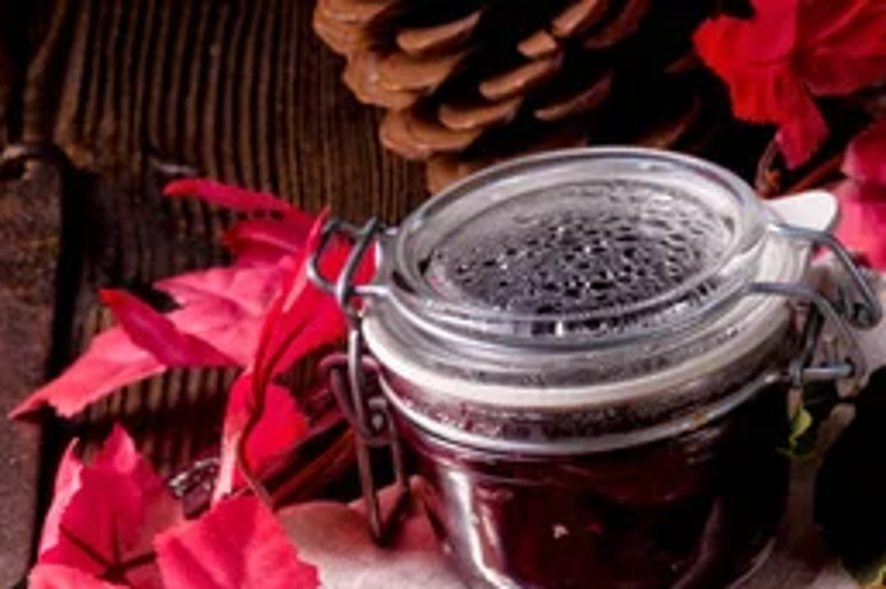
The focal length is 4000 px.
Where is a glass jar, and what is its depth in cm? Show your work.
Location: (591, 370)
Edge pixels: (343, 397), (873, 322)
Span in pixels = √((873 - 343)² + (397 - 322)²) = 535 px
Physical span ≈ 11.8 cm
Depth = focal length · physical span / span in pixels = 4000 · 11.8 / 535 = 88.2 cm
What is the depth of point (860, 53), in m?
0.975
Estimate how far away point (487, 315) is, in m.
0.860
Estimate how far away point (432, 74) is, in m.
1.061
